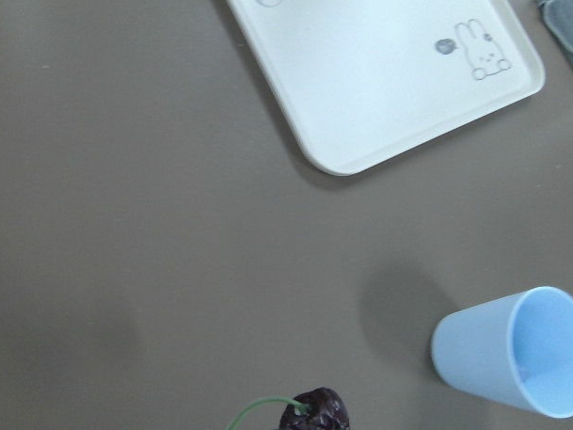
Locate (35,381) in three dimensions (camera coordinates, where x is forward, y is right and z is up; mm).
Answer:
(226, -132, -88)

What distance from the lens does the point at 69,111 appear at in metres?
0.274

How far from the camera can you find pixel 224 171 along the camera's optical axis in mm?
299

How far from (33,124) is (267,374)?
0.209 metres

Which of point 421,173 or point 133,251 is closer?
point 133,251

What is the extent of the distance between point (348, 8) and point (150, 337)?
1.021 ft

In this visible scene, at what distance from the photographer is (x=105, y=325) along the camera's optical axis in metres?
0.246

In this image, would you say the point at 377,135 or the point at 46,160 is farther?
the point at 377,135

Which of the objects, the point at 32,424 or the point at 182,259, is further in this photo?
the point at 182,259

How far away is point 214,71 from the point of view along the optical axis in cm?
31.9

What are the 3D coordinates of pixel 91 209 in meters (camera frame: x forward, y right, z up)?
(0.261, -0.117, 0.003)

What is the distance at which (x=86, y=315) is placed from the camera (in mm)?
244

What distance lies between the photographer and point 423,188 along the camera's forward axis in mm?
357

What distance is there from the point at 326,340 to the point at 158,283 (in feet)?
0.377

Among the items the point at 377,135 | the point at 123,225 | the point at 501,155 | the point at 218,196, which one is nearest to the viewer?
the point at 123,225

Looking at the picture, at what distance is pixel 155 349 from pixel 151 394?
25 millimetres

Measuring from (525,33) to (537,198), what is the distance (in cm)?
18.7

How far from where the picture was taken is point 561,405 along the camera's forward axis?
0.900ft

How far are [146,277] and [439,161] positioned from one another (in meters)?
0.254

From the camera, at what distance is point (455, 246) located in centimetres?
35.2

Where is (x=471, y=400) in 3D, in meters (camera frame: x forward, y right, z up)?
(0.317, 0.135, -0.135)

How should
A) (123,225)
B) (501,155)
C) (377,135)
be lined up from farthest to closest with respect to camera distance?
(501,155), (377,135), (123,225)

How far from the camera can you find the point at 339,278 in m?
0.307
